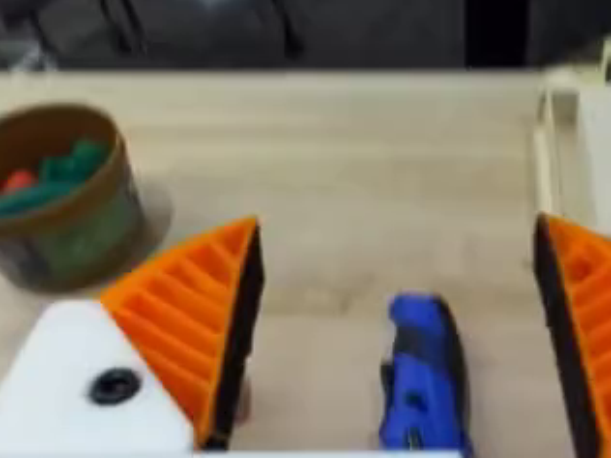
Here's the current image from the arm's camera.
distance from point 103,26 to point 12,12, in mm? ~810mm
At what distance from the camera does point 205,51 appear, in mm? ~2424mm
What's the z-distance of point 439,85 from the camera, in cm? ~71.1cm
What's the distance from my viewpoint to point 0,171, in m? ~0.618m
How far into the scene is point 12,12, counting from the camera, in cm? ~180.5cm
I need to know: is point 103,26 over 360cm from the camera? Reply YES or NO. NO
